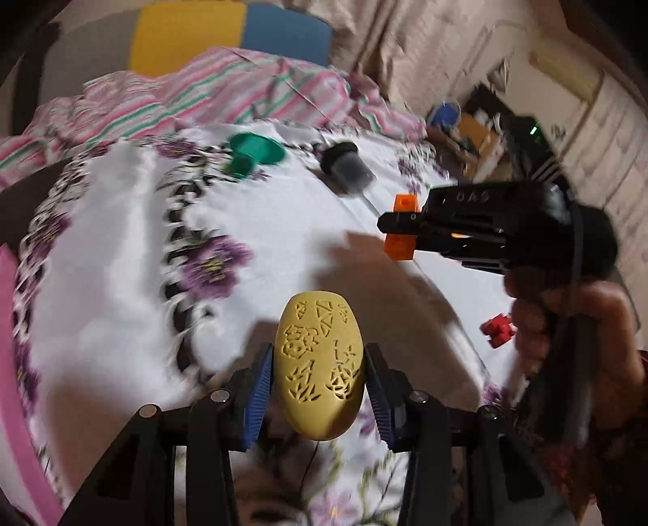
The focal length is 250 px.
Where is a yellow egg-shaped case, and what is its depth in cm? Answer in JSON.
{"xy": [318, 344], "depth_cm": 10.7}
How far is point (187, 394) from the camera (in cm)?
11.6
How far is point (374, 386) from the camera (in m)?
0.093
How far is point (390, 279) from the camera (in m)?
0.221
